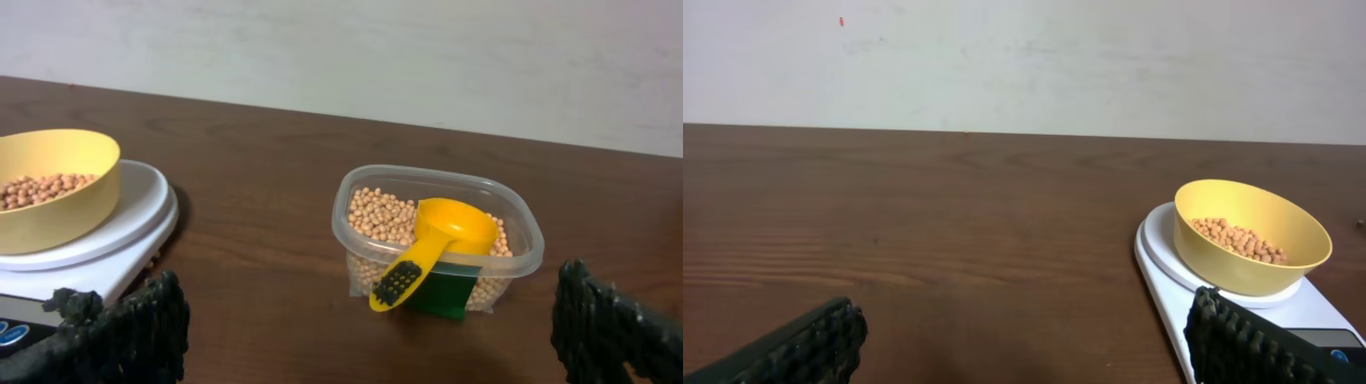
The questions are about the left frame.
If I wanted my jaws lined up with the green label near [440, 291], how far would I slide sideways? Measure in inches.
That's 2.3 in to the right.
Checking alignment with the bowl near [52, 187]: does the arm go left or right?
It's left for the bowl near [52, 187].
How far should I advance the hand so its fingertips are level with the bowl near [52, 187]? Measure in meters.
Around 0.203 m forward.
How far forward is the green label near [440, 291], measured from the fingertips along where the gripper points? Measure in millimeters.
The green label near [440, 291] is 144 mm ahead.
